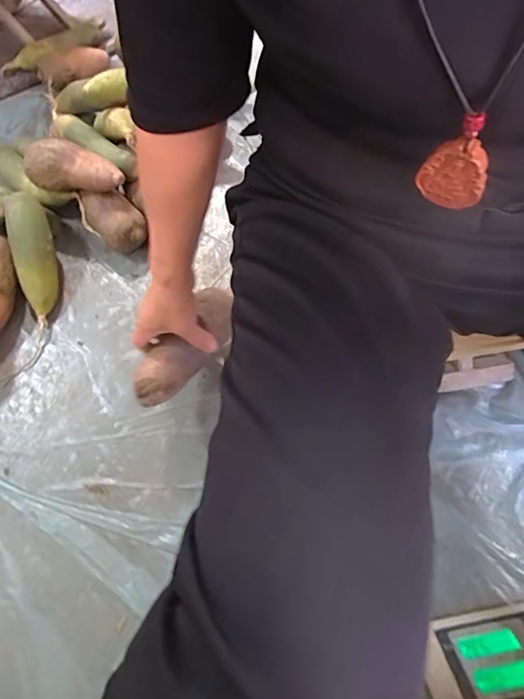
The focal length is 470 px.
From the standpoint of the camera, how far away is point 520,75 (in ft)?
0.613

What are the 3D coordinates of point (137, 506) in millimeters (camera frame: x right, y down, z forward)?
(-157, 190, 632)

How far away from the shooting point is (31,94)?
3.099ft

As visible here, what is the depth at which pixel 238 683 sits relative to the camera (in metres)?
0.193

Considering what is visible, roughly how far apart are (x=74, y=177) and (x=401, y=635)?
696mm

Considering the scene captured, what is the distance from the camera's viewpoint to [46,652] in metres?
0.571

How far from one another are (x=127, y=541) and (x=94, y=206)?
1.606 ft

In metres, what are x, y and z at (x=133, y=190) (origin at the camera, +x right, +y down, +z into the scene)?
(-0.213, -0.267, 0.755)

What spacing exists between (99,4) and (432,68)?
123.6 centimetres

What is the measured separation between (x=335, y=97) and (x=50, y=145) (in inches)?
24.47

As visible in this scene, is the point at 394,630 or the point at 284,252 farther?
the point at 284,252

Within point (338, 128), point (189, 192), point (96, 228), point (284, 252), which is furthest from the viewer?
point (96, 228)

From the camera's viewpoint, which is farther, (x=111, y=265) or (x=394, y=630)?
(x=111, y=265)

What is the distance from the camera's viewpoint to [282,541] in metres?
0.216

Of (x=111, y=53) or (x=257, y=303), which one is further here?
(x=111, y=53)

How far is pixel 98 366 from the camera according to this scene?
703mm

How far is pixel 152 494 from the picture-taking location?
635mm

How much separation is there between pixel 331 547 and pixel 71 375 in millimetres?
576

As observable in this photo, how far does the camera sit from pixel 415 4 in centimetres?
16.9

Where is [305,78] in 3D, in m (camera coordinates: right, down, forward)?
(0.022, -0.139, 0.225)

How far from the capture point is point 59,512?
630 millimetres

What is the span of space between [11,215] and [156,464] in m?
0.430

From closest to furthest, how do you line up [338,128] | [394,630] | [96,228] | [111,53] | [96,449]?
1. [394,630]
2. [338,128]
3. [96,449]
4. [96,228]
5. [111,53]
